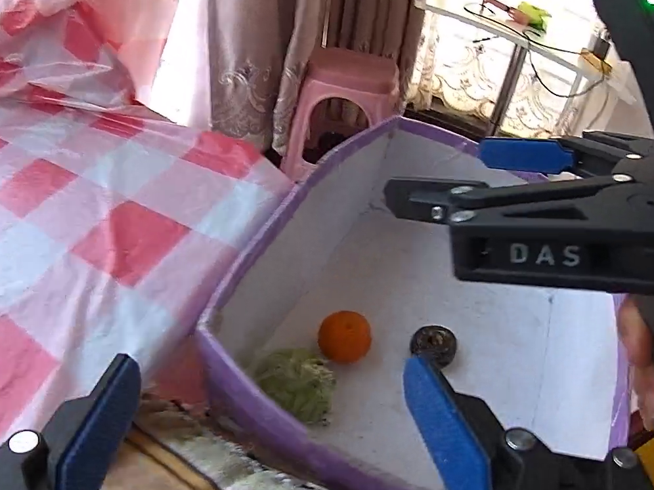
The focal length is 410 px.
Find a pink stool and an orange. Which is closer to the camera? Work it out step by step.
Pink stool: pixel (360, 79), depth ≈ 104.5 cm
Orange: pixel (346, 330), depth ≈ 29.4 cm
Compare the depths: 29.4 < 104.5
Closer to the camera: orange
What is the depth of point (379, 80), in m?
1.05
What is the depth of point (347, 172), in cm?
33.8
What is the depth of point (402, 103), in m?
1.46
